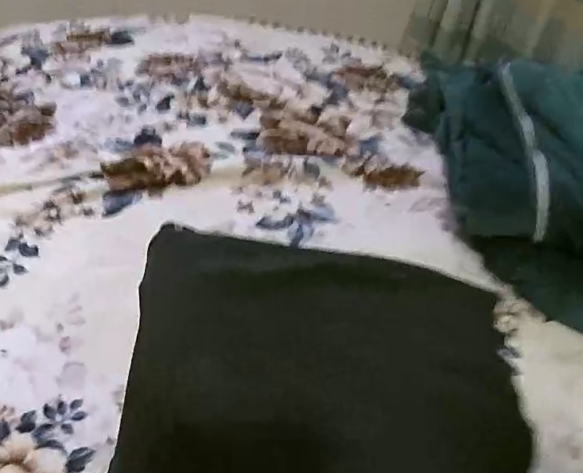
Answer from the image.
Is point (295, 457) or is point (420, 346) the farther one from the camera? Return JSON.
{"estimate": "point (420, 346)"}

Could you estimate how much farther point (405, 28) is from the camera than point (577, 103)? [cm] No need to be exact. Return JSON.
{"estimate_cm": 67}

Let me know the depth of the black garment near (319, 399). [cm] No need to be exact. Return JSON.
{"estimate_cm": 33}

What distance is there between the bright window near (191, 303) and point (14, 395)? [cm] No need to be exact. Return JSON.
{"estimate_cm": null}

